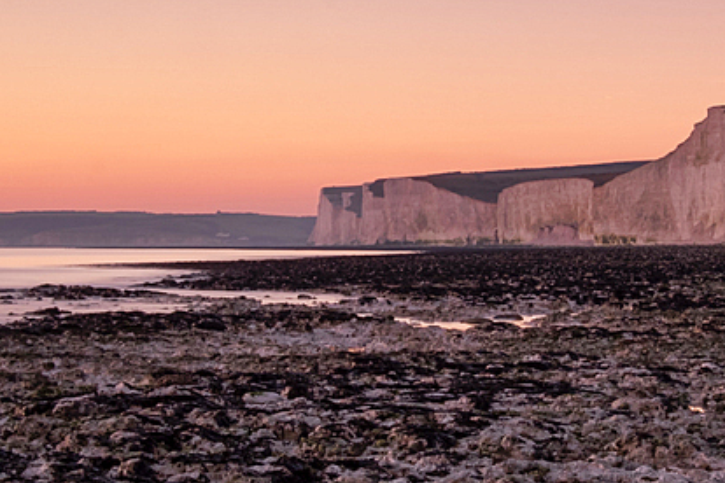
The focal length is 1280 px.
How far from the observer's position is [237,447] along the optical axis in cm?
1160

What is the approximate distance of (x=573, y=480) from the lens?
10149 mm

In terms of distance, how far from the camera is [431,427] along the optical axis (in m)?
12.2

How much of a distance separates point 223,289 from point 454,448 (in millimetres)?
35037

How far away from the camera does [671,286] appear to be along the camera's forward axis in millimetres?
36529

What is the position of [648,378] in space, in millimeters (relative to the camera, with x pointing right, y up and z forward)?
(3588, -1724, 15850)

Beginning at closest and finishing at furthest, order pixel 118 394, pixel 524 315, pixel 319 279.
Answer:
pixel 118 394 → pixel 524 315 → pixel 319 279

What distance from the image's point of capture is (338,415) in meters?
13.4

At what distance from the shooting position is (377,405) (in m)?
14.2

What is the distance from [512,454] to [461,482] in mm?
1139

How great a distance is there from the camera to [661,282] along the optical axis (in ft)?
128

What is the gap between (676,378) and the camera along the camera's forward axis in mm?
15895

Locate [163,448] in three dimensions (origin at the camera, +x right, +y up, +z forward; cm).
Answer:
(-175, -184, 1138)

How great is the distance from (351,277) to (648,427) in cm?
4096

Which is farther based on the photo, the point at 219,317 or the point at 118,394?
the point at 219,317

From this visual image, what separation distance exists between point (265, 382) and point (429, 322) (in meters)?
10.9

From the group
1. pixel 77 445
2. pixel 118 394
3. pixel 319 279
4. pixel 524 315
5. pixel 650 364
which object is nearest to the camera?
pixel 77 445

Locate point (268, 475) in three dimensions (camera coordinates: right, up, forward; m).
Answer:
(-0.76, -1.91, 10.42)

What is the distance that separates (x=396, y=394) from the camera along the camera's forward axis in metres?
15.1

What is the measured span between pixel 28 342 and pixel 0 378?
6152mm

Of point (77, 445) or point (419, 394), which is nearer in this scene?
point (77, 445)

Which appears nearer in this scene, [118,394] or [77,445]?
[77,445]

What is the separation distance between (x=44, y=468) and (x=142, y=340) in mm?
13140
